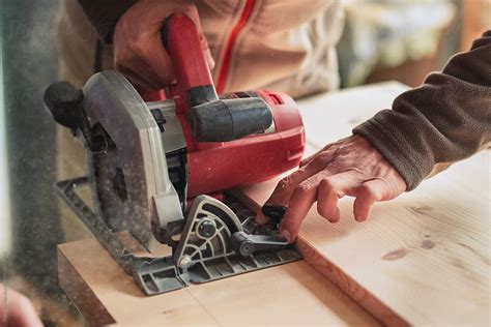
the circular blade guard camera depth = 4.3 feet
